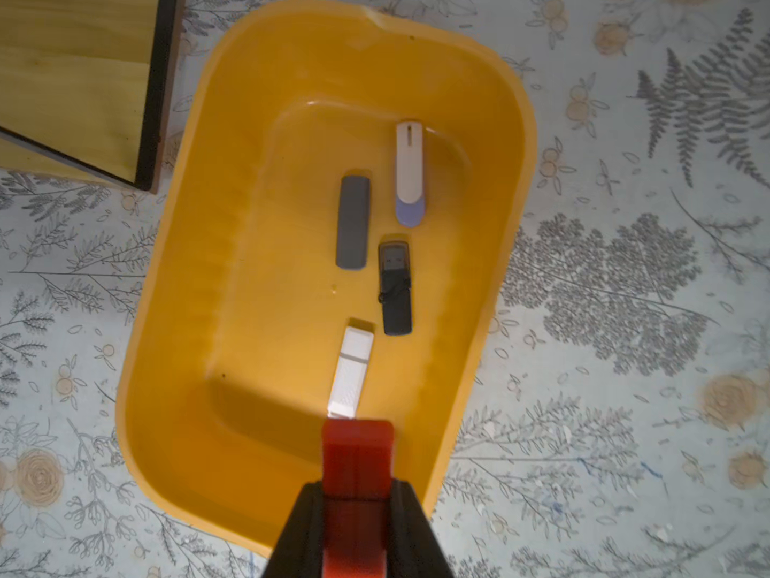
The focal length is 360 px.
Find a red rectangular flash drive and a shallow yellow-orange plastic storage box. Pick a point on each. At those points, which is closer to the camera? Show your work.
Red rectangular flash drive: pixel (356, 453), depth ≈ 8.3 cm
Shallow yellow-orange plastic storage box: pixel (158, 331), depth ≈ 19.5 cm
Depths: 8.3 < 19.5
Closer to the camera: red rectangular flash drive
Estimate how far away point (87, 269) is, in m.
0.26
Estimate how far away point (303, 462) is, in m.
0.23
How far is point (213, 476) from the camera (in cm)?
20.5
